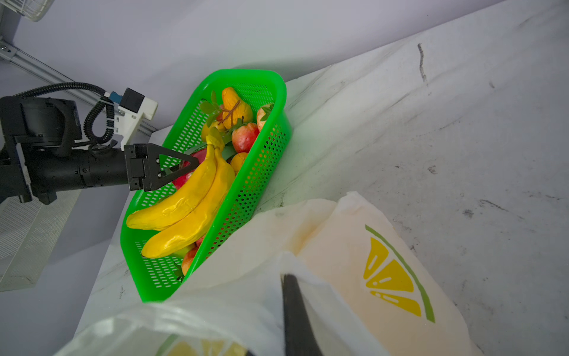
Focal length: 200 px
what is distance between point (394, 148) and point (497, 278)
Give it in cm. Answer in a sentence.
The distance of point (394, 148) from point (497, 278) is about 15.9 cm.
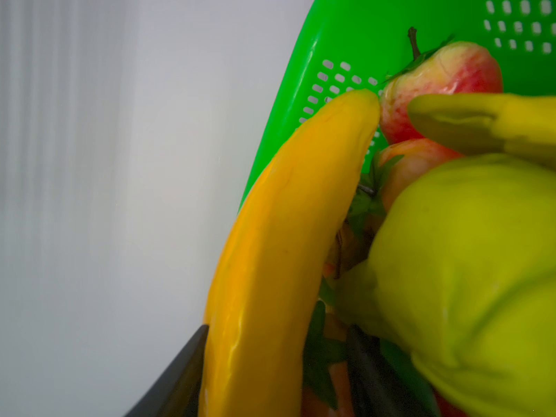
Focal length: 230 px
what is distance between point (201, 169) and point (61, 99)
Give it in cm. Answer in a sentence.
The distance of point (201, 169) from point (61, 99) is about 11.2 cm.
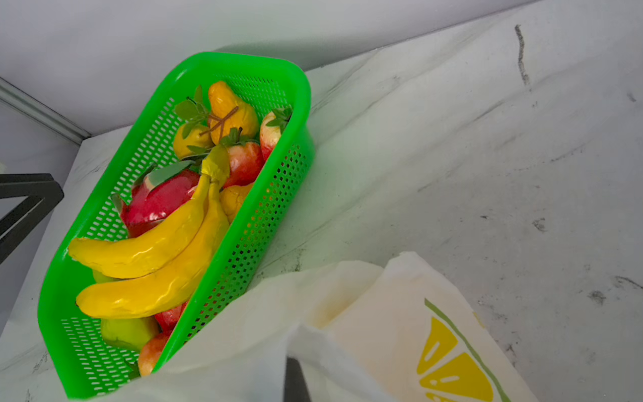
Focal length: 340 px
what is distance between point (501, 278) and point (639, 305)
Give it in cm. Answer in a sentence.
The distance of point (501, 278) from point (639, 305) is about 7.4 cm.
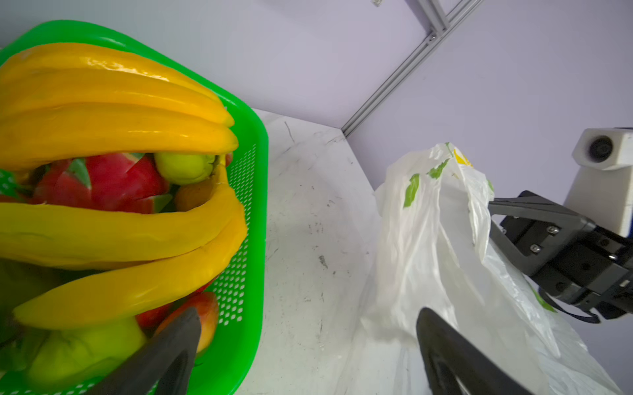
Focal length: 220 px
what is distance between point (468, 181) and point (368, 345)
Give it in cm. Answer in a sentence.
The distance of point (468, 181) from point (368, 345) is about 34.5 cm.
